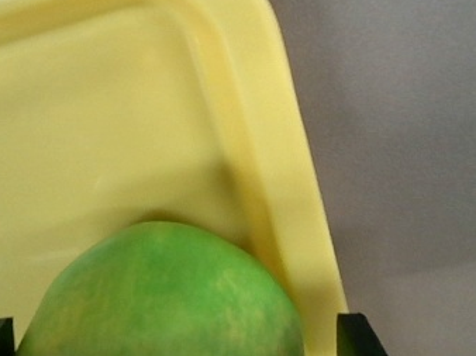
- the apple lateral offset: left 1 mm
